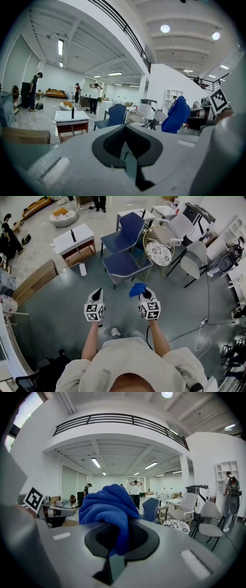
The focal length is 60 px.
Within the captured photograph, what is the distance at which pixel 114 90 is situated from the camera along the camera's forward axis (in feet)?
19.89

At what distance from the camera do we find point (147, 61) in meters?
3.39

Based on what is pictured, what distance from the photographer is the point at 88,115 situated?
2.53 m

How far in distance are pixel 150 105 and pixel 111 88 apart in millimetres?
4448

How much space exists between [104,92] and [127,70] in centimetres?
326.1

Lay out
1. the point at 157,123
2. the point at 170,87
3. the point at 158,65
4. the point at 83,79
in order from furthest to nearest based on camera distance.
the point at 83,79 > the point at 158,65 > the point at 170,87 > the point at 157,123

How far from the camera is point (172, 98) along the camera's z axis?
266.6 centimetres

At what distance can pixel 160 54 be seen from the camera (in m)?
4.61

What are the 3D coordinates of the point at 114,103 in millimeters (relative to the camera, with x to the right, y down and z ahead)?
(-706, 544, 4715)

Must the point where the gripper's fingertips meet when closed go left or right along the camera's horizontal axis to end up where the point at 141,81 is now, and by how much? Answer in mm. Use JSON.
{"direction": "right", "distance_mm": 995}

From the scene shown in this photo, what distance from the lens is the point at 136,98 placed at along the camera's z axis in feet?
18.93

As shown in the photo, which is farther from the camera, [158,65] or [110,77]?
[110,77]

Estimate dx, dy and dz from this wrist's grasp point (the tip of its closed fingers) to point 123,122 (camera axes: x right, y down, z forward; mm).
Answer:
(-10, 423, 923)

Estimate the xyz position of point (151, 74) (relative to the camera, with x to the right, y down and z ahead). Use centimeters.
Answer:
(195.8, -159.5, 363.8)

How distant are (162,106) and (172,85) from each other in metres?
1.45

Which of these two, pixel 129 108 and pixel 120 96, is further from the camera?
pixel 120 96

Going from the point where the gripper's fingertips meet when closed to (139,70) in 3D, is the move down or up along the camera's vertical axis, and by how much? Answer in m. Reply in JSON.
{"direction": "up", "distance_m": 1.332}

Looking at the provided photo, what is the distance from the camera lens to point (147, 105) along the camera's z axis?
173.0 centimetres

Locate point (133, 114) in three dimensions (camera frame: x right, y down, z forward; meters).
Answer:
(0.425, 0.734, 2.427)

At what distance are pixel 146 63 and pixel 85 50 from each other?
3421 millimetres

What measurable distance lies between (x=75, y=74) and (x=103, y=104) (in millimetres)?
4036

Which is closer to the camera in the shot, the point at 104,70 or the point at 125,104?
the point at 104,70

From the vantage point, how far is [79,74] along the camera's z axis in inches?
181.86

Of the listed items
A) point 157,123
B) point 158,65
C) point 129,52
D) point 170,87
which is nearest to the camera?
point 129,52

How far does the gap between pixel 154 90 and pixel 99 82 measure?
4.72m

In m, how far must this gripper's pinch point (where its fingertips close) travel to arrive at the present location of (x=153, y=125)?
1.46
